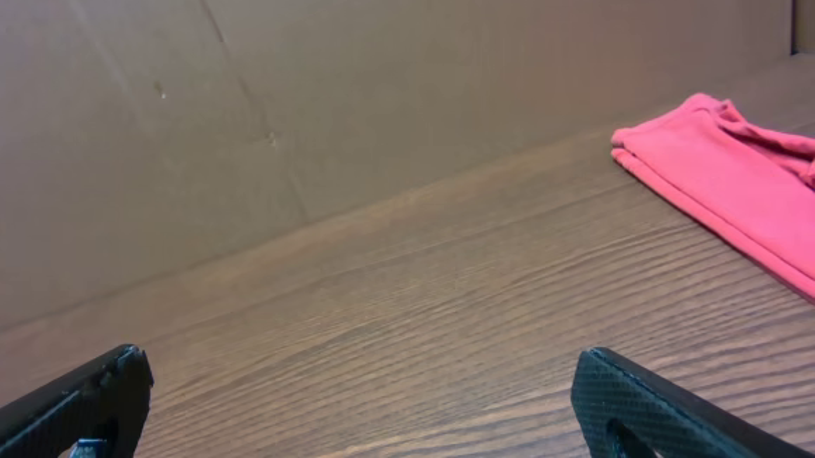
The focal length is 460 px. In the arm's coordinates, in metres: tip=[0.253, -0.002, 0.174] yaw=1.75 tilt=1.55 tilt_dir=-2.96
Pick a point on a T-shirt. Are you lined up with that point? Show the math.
T-shirt: at (729, 170)
Spot straight below the gripper: below the image
Error right in the image ≈ 0.270 m
Error up in the image ≈ 0.291 m
Image right, in the arm's axes = (cos(yaw), sin(yaw)) = (cos(1.75), sin(1.75)) = (-0.178, 0.984)
Image up, in the arm's axes = (-sin(yaw), cos(yaw)) = (-0.984, -0.178)
Move = error right × image right + error up × image up = 0.270 × (-0.178, 0.984) + 0.291 × (-0.984, -0.178) = (-0.334, 0.214) m
New position = tip + move = (0.253, -0.002) + (-0.334, 0.214) = (-0.081, 0.212) m
Distance to move = √((-0.334)² + 0.214²) = 0.397 m
Lined up (within 0.02 m)? 0.397 ≥ 0.02, so no
